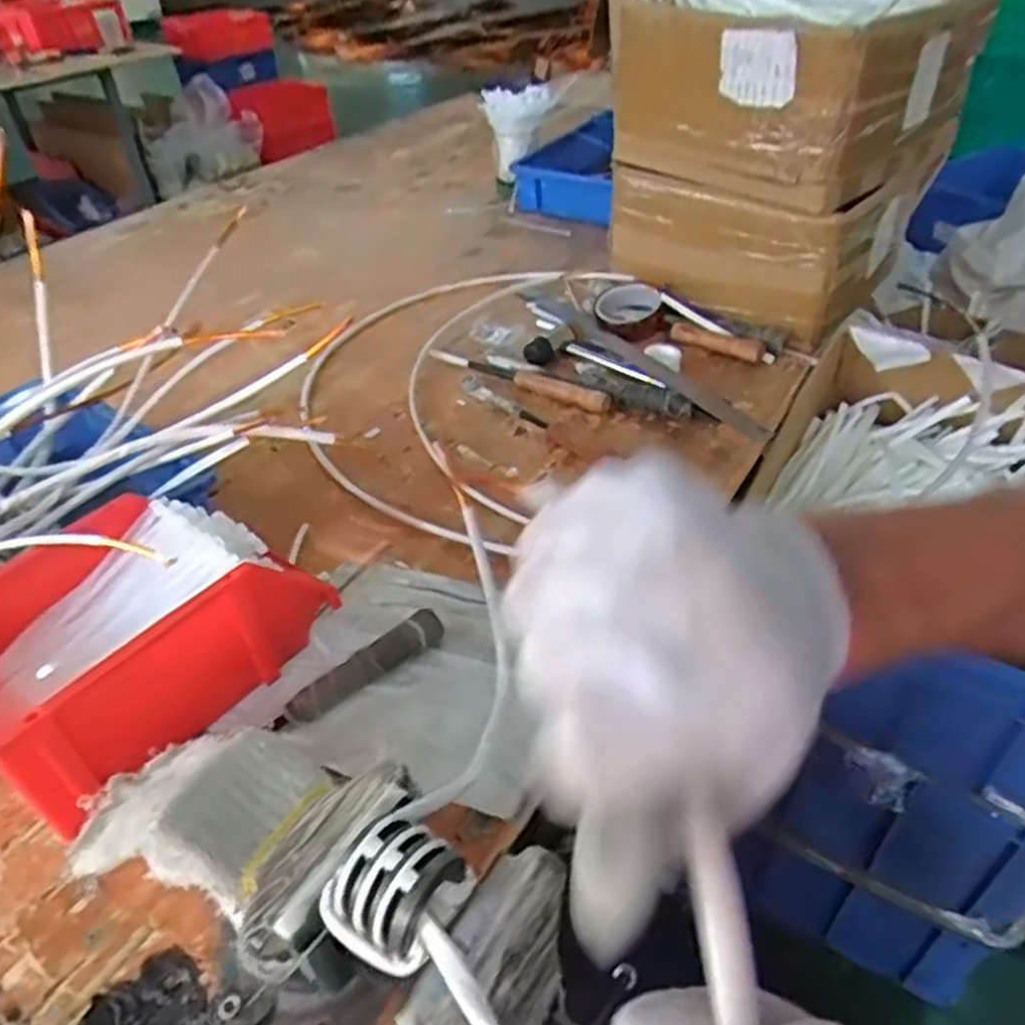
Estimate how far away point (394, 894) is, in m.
0.327
